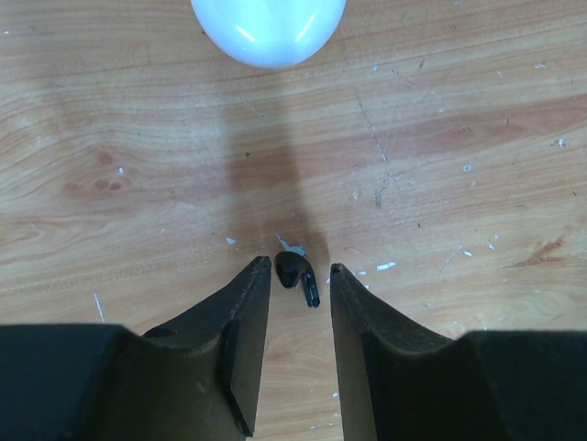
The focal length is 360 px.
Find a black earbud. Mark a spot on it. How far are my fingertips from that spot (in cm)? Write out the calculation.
Where the fingertips would meet: at (297, 268), depth ≈ 14.9 cm
Black earbud: at (295, 276), depth ≈ 15.7 cm
Ahead = object depth − fingertip depth = 15.7 − 14.9 = 0.8 cm
Right of the fingertips ≈ -0.1 cm
Down from the fingertips ≈ 0.4 cm
Total distance = √(ahead² + right² + down²) = √(0.8² + (-0.1)² + 0.4²) = 0.9 cm
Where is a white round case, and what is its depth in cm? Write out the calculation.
Pixel: (269, 28)
Edge pixels: (206, 34), (332, 34)
Size in the image = 332 − 206 = 126 px
Physical size ≈ 4.0 cm
Distance = focal length × physical size ÷ size in the image = 360 × 4.0 ÷ 126 = 11.4 cm
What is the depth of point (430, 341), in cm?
7.0
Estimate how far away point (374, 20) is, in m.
0.126
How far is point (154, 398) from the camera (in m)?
0.045
